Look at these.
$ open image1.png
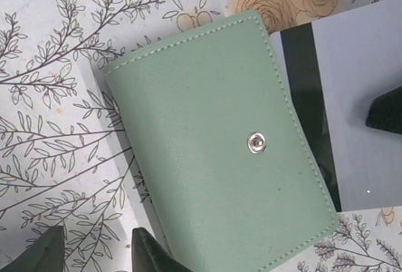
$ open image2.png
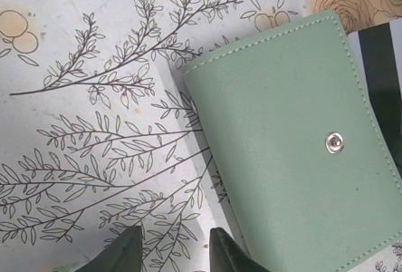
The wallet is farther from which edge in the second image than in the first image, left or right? left
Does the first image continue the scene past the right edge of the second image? yes
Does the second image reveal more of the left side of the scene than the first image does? yes
